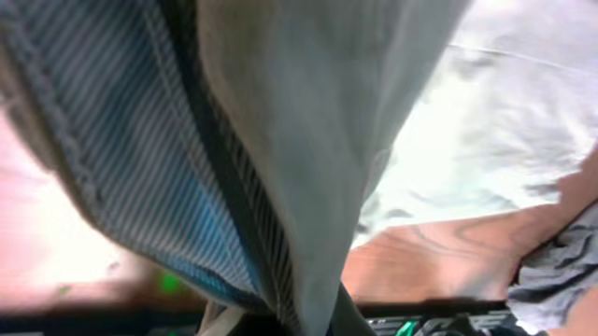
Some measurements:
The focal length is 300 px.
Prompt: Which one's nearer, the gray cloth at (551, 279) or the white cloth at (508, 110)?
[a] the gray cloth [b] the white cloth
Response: [b] the white cloth

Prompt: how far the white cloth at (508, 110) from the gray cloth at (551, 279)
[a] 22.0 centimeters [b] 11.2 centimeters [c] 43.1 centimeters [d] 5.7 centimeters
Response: [c] 43.1 centimeters

